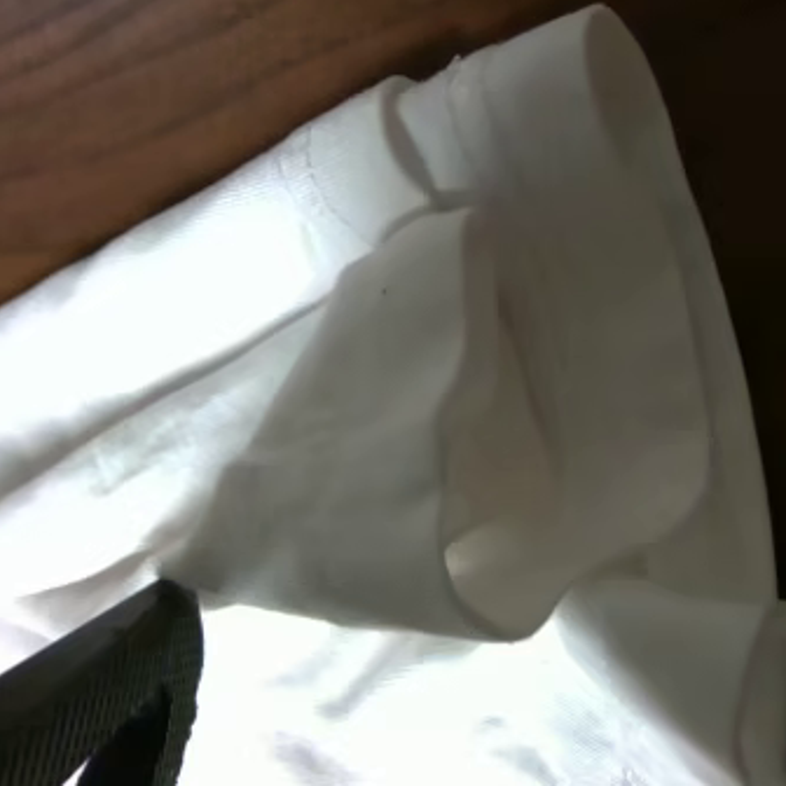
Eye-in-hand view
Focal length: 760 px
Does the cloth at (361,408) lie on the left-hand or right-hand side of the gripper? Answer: left
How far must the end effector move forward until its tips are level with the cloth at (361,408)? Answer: 16 mm
